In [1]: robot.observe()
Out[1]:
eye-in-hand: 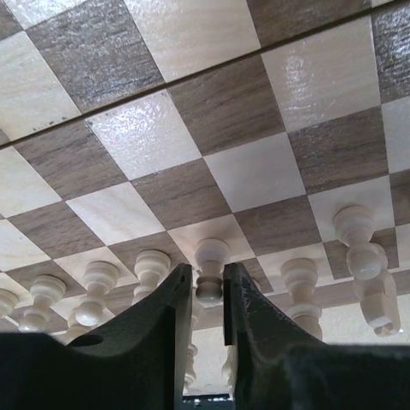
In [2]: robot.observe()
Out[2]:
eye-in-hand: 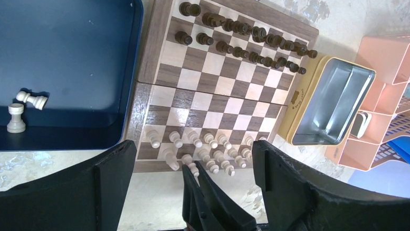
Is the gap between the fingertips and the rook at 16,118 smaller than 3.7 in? nope
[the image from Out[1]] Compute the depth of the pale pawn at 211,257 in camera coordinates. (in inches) 6.3 in
